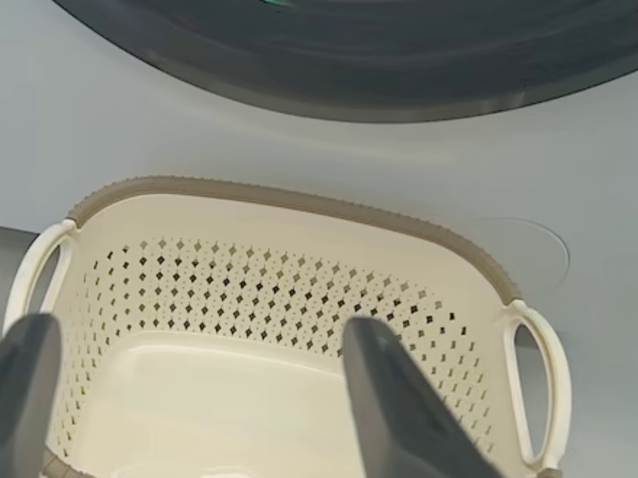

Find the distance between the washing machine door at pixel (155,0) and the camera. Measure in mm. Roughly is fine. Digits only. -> 360
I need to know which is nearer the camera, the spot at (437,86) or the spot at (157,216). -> spot at (437,86)
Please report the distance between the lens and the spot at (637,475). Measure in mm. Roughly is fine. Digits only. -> 582
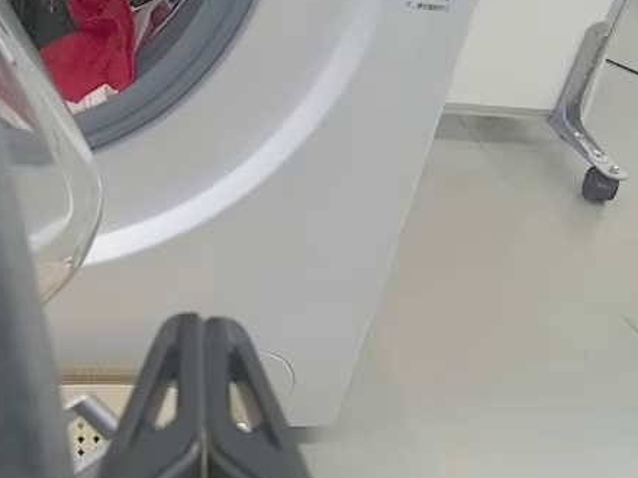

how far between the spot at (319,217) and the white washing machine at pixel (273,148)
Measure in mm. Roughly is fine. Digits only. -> 67
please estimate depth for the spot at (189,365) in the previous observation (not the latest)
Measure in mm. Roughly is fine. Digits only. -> 538
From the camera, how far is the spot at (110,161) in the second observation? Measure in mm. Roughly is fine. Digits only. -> 461
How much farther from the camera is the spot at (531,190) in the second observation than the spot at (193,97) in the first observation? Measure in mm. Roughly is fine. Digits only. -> 797
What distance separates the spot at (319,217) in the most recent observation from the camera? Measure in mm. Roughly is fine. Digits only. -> 518
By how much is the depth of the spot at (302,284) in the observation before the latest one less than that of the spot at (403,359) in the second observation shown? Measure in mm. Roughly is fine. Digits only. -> 313
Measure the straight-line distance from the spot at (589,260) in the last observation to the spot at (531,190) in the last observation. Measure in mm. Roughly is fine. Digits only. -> 185
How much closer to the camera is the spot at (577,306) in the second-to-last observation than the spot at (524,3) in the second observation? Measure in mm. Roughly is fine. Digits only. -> 586
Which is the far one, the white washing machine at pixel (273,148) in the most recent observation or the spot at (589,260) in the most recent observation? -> spot at (589,260) in the most recent observation
